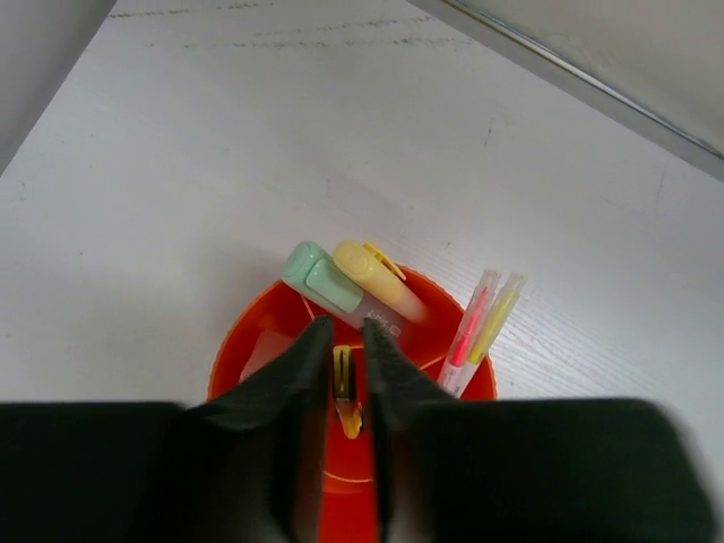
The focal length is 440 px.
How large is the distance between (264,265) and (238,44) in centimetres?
16.9

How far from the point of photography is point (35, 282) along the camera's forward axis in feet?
0.988

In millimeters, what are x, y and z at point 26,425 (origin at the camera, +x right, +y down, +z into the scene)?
(-26, 11, 34)

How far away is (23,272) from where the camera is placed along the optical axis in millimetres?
301

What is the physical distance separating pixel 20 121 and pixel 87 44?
0.244 feet

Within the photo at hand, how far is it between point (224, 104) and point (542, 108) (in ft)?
0.809

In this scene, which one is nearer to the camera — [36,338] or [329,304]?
[329,304]

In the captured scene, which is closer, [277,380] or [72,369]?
[277,380]

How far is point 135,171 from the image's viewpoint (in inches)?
12.39

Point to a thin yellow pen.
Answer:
(346, 396)

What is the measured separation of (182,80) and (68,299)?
17.6 cm

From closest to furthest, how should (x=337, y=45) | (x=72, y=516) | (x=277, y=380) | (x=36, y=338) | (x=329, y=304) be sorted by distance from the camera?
(x=72, y=516), (x=277, y=380), (x=329, y=304), (x=36, y=338), (x=337, y=45)

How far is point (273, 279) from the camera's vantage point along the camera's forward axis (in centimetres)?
31.7

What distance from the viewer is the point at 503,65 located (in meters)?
0.350

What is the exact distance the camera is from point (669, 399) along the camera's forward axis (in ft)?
1.113

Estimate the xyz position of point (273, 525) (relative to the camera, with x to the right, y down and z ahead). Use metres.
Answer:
(-0.015, 0.039, 0.070)

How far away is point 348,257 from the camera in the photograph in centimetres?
19.0

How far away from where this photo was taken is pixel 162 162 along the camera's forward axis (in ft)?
1.041
